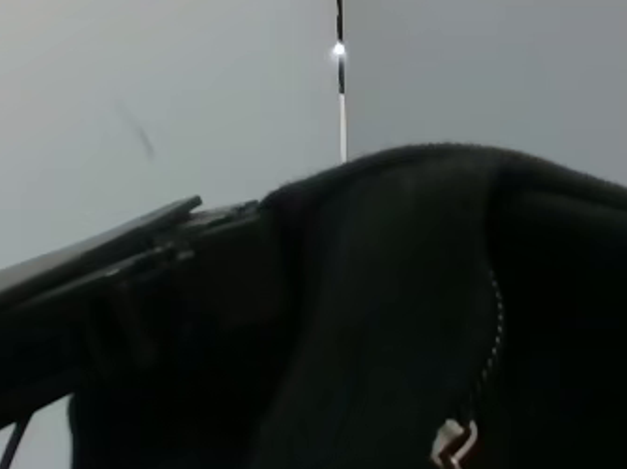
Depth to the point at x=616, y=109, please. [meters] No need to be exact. 0.66
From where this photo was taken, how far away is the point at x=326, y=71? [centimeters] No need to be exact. 89
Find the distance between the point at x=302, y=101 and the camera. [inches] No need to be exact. 35
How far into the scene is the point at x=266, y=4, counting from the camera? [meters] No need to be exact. 0.87
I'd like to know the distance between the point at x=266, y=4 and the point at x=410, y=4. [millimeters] 114
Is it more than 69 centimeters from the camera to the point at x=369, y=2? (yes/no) Yes
